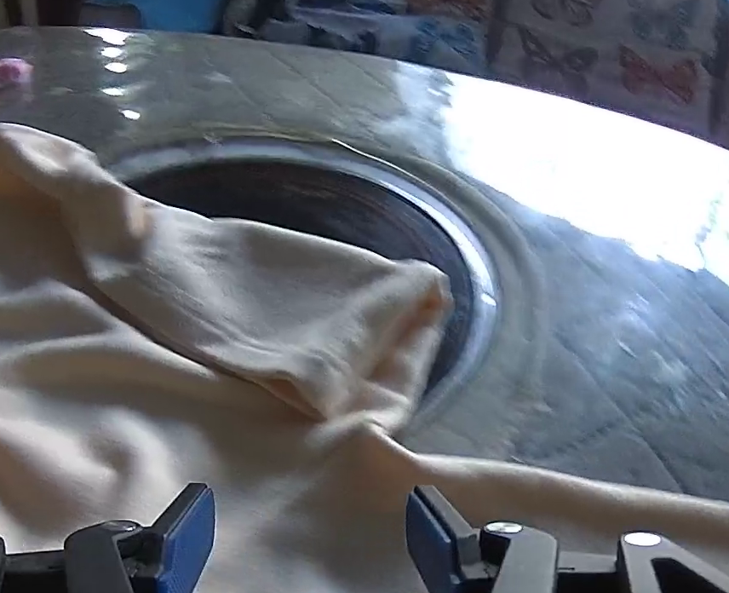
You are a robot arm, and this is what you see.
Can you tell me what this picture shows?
A two-fingered gripper is over a pale peach cloth that lies across a shiny, curved-edged tabletop, partly covering a dark circular area with a shiny rim.
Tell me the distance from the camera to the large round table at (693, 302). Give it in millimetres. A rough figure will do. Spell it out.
Three hundred six millimetres.
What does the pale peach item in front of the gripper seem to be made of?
It seems to be made of soft fabric.
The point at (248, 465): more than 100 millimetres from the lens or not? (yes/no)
Yes.
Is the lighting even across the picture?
No, there is a strong white glare on the right side while the background is quite dim.
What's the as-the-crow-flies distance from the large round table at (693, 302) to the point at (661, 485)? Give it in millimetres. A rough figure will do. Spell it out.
One hundred thirty-one millimetres.
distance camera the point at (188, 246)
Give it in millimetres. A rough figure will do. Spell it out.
Two hundred eighty-three millimetres.
